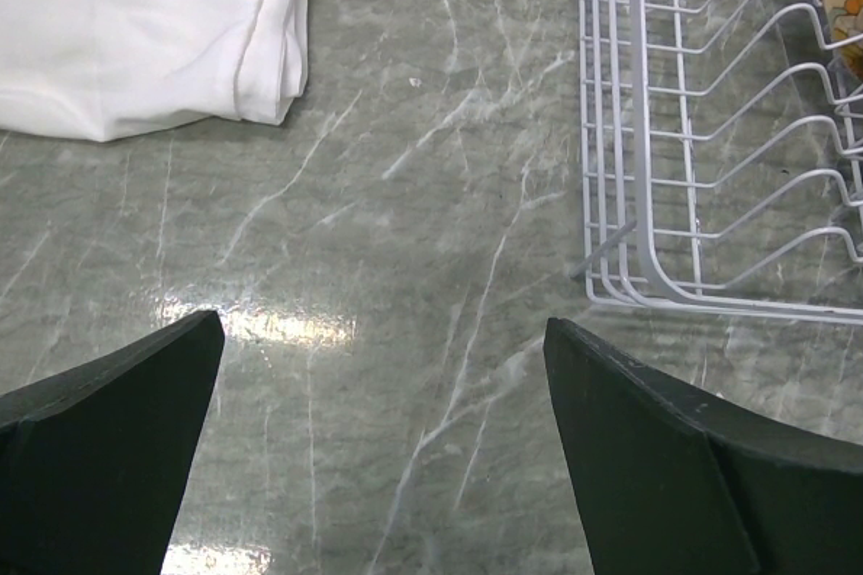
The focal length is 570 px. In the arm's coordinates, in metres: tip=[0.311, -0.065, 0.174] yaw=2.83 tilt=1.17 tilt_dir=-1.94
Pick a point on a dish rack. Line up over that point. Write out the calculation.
Dish rack: at (727, 148)
Spot straight below the gripper: (354, 377)
Offset right in the picture ≈ 0.233 m
Offset up in the picture ≈ 0.148 m
Picture right, in the arm's axes = (cos(yaw), sin(yaw)) = (cos(2.83), sin(2.83)) = (-0.952, 0.307)
Picture up, in the arm's axes = (-sin(yaw), cos(yaw)) = (-0.307, -0.952)
Move = offset right × picture right + offset up × picture up = 0.233 × (-0.952, 0.307) + 0.148 × (-0.307, -0.952) = (-0.267, -0.069) m
New position = tip + move = (0.311, -0.065) + (-0.267, -0.069) = (0.044, -0.134) m
Length of the move = √((-0.267)² + (-0.069)²) = 0.276 m
Lined up before the move (within 0.02 m)? 0.276 ≥ 0.02, so no
